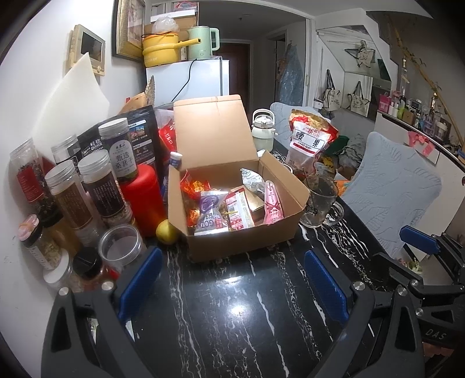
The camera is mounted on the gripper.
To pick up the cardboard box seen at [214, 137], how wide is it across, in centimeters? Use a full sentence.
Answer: The estimated width of the cardboard box seen at [214, 137] is 27.9 cm.
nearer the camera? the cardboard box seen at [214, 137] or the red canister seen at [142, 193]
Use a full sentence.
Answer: The nearer to the camera, of the cardboard box seen at [214, 137] and the red canister seen at [142, 193], is the red canister.
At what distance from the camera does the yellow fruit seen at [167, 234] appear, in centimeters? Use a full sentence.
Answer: The yellow fruit seen at [167, 234] sits 35.0 cm from the camera.
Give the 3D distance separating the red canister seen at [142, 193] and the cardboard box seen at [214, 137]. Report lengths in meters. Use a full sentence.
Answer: The distance separating the red canister seen at [142, 193] and the cardboard box seen at [214, 137] is roughly 0.275 m.
